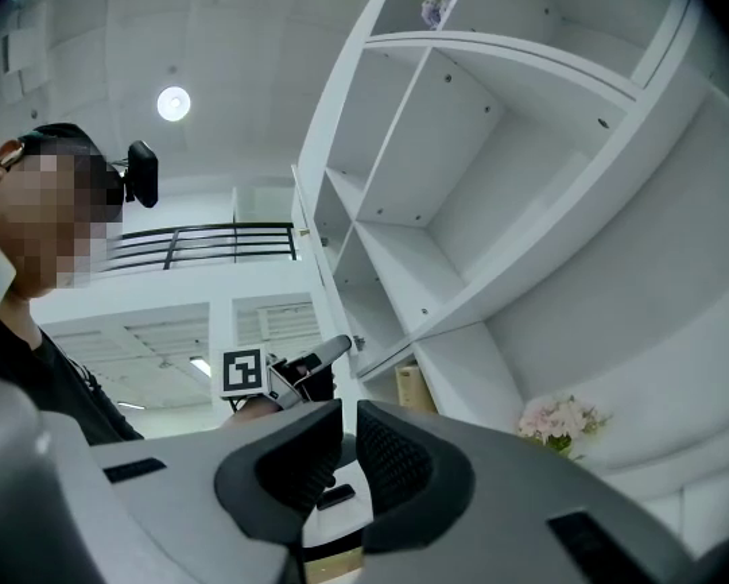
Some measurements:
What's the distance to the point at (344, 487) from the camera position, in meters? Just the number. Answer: 0.653
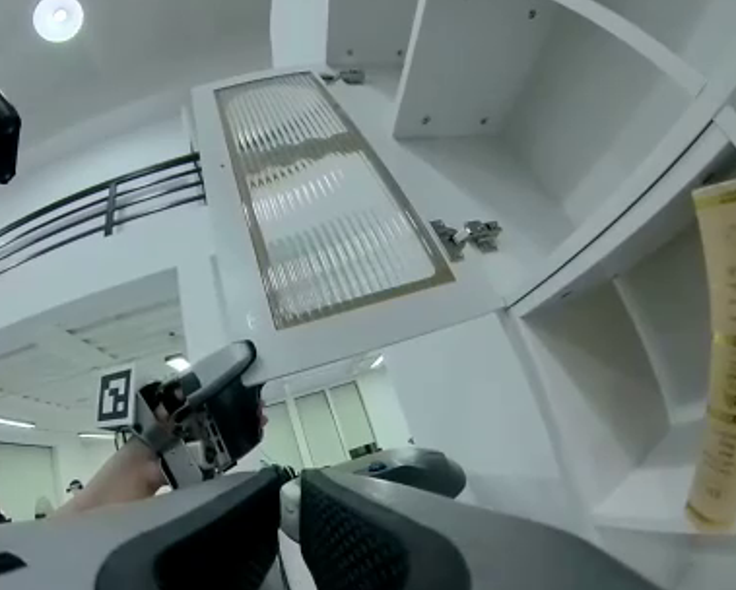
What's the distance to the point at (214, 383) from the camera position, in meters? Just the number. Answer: 0.230
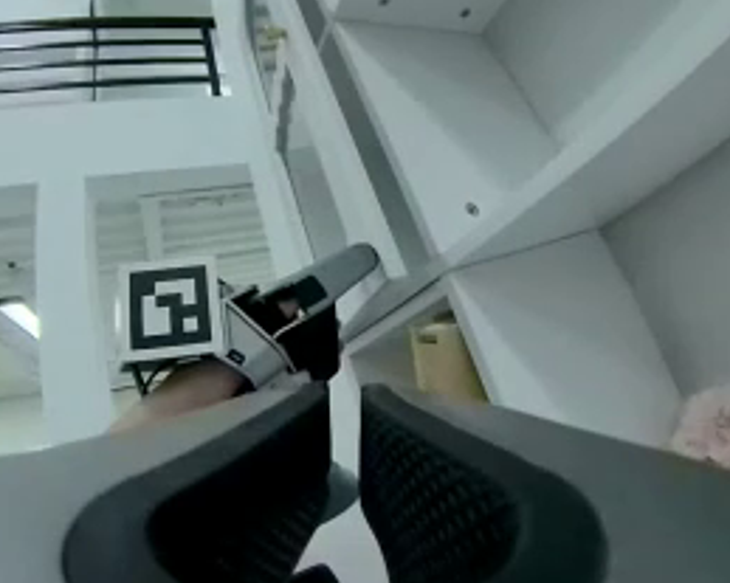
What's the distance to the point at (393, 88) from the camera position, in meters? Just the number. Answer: 0.414
